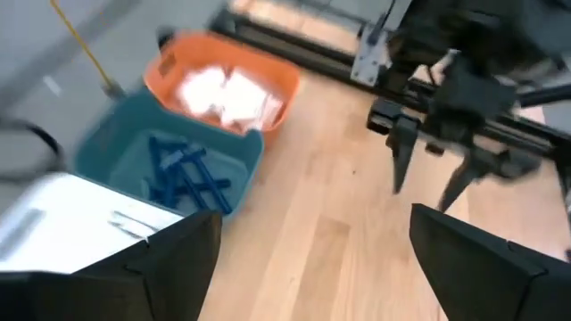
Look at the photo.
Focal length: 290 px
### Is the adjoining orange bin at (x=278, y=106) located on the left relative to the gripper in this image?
Yes

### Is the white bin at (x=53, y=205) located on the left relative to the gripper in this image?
Yes

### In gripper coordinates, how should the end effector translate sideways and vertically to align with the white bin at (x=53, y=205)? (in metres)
0.259 metres left / 0.090 metres down

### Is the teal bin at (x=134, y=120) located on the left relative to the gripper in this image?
Yes

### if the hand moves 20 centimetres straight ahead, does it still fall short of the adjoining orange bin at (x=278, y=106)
Yes

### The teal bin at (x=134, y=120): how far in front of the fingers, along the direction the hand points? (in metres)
0.287 metres

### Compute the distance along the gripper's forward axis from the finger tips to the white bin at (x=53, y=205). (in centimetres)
17.2 centimetres

